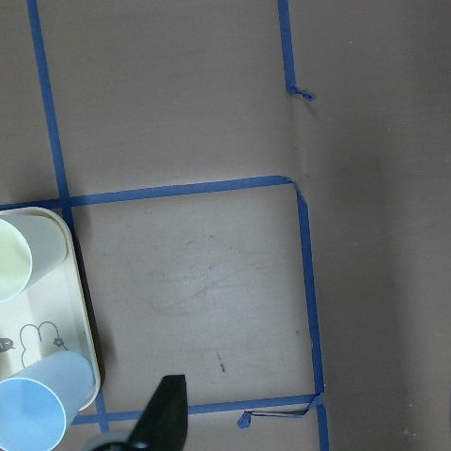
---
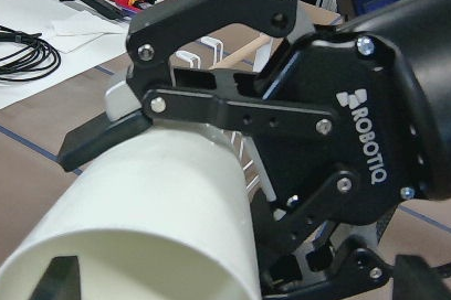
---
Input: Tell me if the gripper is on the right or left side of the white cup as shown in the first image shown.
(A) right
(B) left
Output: (A)
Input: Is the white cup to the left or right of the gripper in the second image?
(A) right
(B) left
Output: (B)
